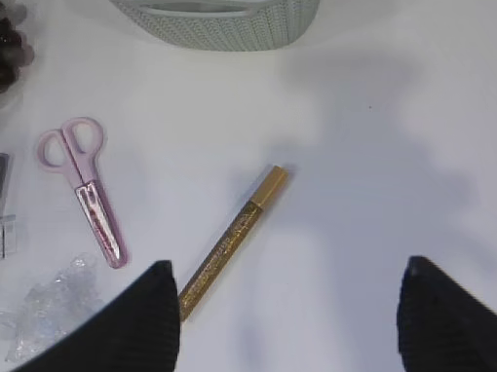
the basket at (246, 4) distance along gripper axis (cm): 20.2
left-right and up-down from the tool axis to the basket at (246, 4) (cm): 2.0 left; 4.6 up
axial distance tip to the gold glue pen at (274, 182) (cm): 20.9
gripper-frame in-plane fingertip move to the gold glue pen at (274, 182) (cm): 0.5 left; 7.6 down
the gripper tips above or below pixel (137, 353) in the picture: above
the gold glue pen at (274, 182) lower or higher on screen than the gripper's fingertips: higher
